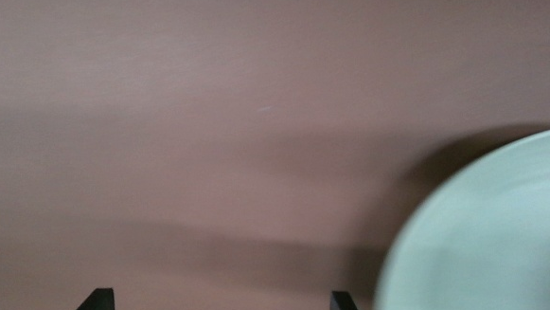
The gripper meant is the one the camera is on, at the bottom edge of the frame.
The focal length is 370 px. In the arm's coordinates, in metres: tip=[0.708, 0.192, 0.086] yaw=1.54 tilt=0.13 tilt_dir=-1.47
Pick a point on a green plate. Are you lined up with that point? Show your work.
Green plate: pixel (474, 259)
Going straight down, the gripper lands at: (248, 238)
Gap right in the image ≈ 0.140 m
Gap up in the image ≈ -0.007 m
Image right, in the arm's axes = (cos(yaw), sin(yaw)) = (cos(1.54), sin(1.54)) = (0.031, 1.000)
Image up, in the arm's axes = (-sin(yaw), cos(yaw)) = (-1.000, 0.031)
Move = gap right · image right + gap up · image up = 0.140 · (0.031, 1.000) + (-0.007) · (-1.000, 0.031) = (0.011, 0.140) m
Target = tip + move = (0.708, 0.192) + (0.011, 0.140) = (0.719, 0.332) m
Length of the move = √(0.011² + 0.140²) = 0.140 m
Lined up (within 0.02 m)? 0.140 ≥ 0.02, so no
